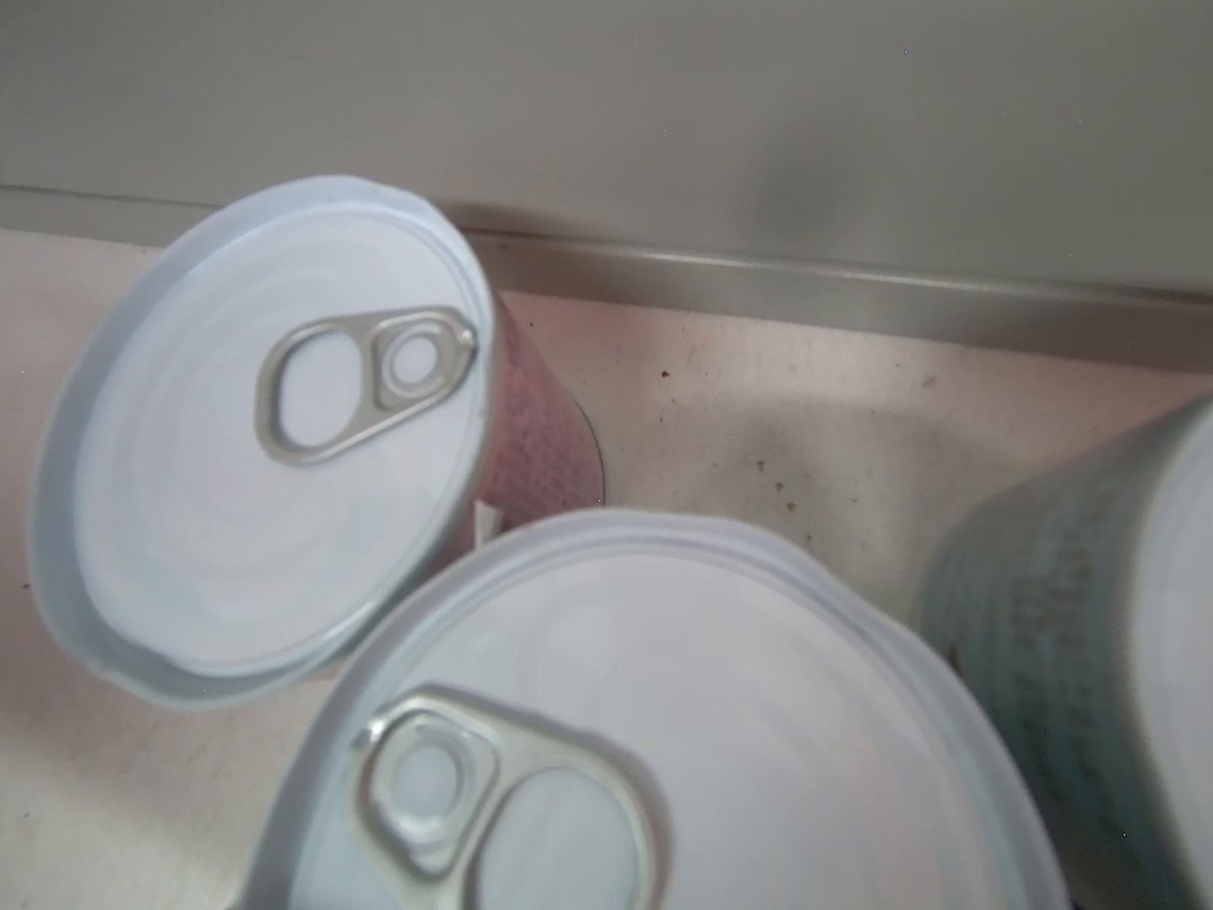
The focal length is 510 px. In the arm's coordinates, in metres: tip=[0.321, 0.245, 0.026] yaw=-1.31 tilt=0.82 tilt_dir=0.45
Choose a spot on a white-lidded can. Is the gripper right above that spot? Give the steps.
White-lidded can: at (308, 393)
Going straight down, the gripper lands at: (634, 744)
Gap right in the image ≈ -0.039 m
Gap up in the image ≈ 0.049 m
Image right, in the arm's axes = (cos(yaw), sin(yaw)) = (cos(-1.31), sin(-1.31)) = (0.258, -0.966)
Image up, in the arm's axes = (-sin(yaw), cos(yaw)) = (0.966, 0.258)
Move = gap right × image right + gap up × image up = -0.039 × (0.258, -0.966) + 0.049 × (0.966, 0.258) = (0.037, 0.050) m
Target = tip + move = (0.321, 0.245) + (0.037, 0.050) = (0.358, 0.295) m
Distance to move = √(0.037² + 0.050²) = 0.062 m
Lined up (within 0.02 m)? 0.062 ≥ 0.02, so no
